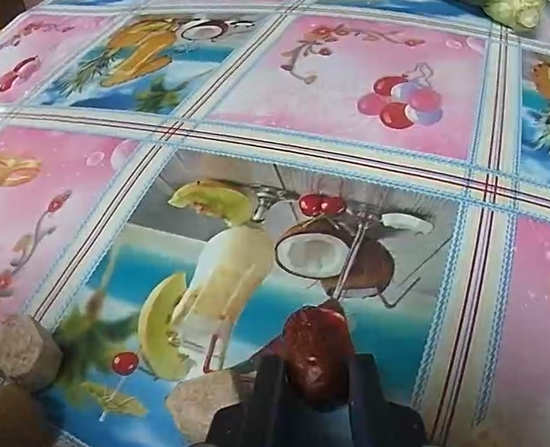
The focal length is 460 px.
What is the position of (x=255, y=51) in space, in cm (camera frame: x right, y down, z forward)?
(-1.3, -10.2, 26.1)

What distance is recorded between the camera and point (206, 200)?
0.597 ft

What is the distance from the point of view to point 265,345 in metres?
0.137

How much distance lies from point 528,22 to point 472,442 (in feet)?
0.819

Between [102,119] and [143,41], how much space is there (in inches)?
3.70

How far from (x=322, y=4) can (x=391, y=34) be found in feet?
0.221

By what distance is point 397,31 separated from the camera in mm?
260

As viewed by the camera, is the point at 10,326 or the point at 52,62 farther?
the point at 52,62

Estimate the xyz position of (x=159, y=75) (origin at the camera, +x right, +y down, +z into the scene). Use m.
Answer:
(-0.069, -0.088, 0.259)

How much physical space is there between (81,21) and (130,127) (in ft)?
0.691

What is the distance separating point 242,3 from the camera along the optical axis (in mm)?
319

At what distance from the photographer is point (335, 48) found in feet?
0.827

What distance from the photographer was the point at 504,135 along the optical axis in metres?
0.185

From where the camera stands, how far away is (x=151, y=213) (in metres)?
0.182

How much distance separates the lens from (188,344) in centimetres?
14.1

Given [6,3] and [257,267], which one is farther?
[6,3]

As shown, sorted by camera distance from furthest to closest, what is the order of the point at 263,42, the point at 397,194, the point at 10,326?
the point at 263,42 → the point at 397,194 → the point at 10,326

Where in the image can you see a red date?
(314,355)
